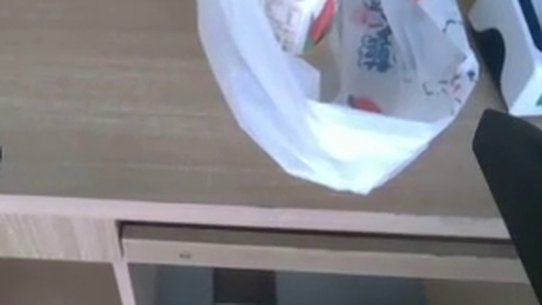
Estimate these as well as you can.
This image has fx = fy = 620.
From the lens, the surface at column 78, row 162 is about 42.1 cm away.
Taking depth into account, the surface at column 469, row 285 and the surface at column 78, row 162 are 73.7 cm apart.
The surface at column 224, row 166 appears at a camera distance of 43.9 cm.
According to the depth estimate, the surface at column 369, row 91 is 49.5 cm from the camera.
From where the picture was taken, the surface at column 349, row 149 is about 37.7 cm away.
